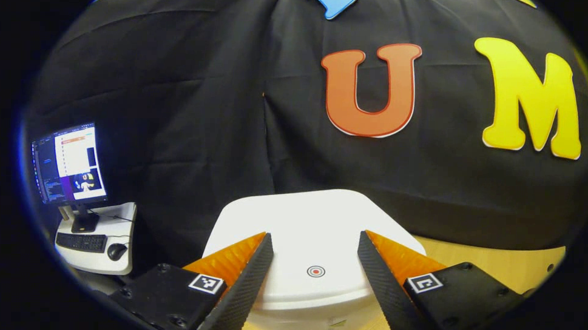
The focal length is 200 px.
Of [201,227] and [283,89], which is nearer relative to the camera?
[283,89]

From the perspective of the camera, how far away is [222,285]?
0.070 meters

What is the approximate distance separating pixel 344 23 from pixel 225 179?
2.492 feet

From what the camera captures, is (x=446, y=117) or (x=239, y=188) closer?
(x=446, y=117)

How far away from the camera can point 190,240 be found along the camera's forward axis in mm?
711

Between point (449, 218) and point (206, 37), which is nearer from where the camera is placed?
point (449, 218)

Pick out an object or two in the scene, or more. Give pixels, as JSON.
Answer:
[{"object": "monitor", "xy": [67, 165]}]

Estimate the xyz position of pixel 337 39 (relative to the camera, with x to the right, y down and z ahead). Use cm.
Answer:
(12.2, -45.9, 49.1)

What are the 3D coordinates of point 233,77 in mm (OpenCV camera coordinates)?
(-233, -361, 626)

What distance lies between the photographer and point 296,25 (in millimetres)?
560

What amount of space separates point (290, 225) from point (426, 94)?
42.6 cm

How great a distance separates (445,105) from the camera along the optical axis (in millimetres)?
317

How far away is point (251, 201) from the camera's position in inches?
10.08

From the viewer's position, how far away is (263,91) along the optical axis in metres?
0.689

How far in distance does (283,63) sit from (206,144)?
43.3 cm

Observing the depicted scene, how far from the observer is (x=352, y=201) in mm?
239

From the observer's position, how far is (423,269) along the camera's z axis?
75 millimetres

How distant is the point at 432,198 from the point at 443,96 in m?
0.281
